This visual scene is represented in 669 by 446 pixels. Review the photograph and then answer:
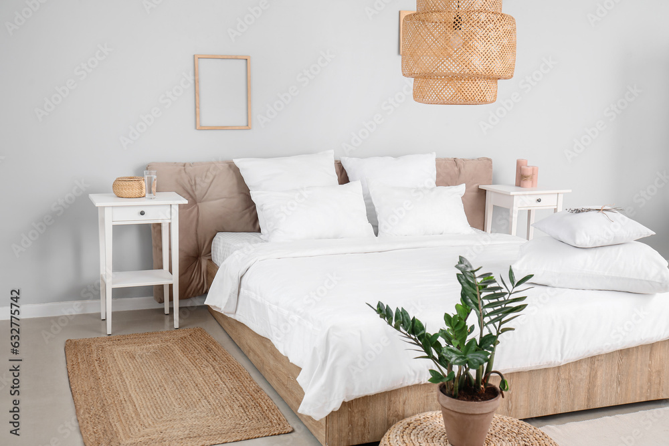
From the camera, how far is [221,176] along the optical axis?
3.74 meters

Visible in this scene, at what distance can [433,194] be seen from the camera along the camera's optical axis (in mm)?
3602

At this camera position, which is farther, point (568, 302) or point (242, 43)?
point (242, 43)

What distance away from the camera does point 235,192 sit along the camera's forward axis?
12.4ft

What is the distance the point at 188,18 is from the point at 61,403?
230 centimetres

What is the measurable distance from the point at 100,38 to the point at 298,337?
2.33m

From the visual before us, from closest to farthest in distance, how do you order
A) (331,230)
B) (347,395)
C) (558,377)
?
1. (347,395)
2. (558,377)
3. (331,230)

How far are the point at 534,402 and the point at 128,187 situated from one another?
230 centimetres

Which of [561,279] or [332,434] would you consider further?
[561,279]

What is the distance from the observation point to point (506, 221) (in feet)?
14.8

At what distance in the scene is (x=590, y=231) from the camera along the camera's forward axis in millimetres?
2430

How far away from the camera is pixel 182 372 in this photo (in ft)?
9.16

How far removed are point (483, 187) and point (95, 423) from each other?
2906 millimetres

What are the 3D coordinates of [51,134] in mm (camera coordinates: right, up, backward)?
(-1621, 510, -3494)

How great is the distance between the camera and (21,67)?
3398 millimetres

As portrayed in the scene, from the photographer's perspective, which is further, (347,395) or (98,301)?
(98,301)

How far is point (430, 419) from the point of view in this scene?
77.9 inches

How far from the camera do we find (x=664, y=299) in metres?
2.43

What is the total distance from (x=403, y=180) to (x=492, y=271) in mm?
1282

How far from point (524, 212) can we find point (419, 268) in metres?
2.25

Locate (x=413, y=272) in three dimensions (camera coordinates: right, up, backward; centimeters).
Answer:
(34, -21, -264)

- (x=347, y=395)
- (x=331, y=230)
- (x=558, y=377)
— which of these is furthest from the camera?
(x=331, y=230)

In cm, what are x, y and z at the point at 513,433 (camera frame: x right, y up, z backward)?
(56, -66, -191)
